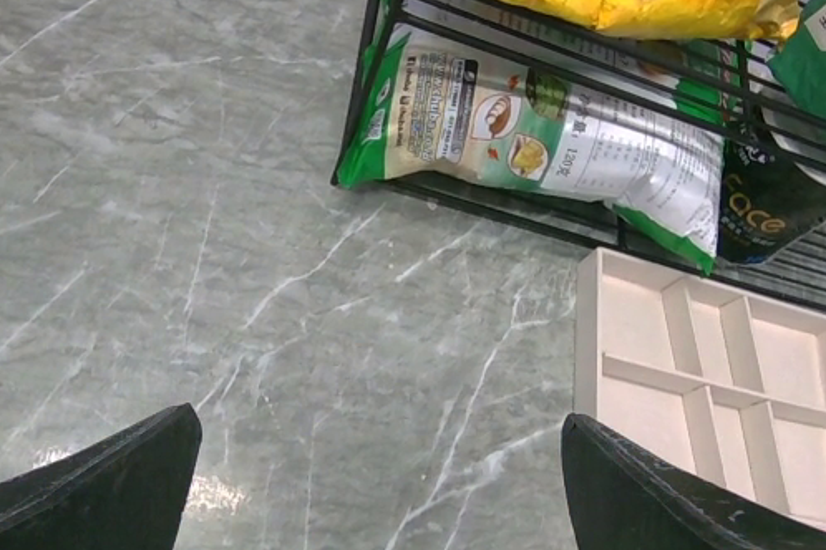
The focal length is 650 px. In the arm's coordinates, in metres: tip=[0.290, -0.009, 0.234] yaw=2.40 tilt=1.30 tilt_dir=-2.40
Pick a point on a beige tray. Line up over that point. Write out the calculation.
Beige tray: at (727, 380)
Spot straight below the gripper: (262, 536)
Offset right in the image ≈ 0.323 m
Offset up in the image ≈ 0.127 m
Image right, in the arm's axes = (cos(yaw), sin(yaw)) = (cos(2.40), sin(2.40)) = (-0.737, 0.675)
Image up, in the arm's axes = (-sin(yaw), cos(yaw)) = (-0.675, -0.737)
Move = offset right · image right + offset up · image up = 0.323 · (-0.737, 0.675) + 0.127 · (-0.675, -0.737) = (-0.324, 0.124) m
New position = tip + move = (0.290, -0.009) + (-0.324, 0.124) = (-0.034, 0.115) m
Length of the move = √((-0.324)² + 0.124²) = 0.347 m
Lined up already (within 0.02 m)? 0.347 ≥ 0.02, so no
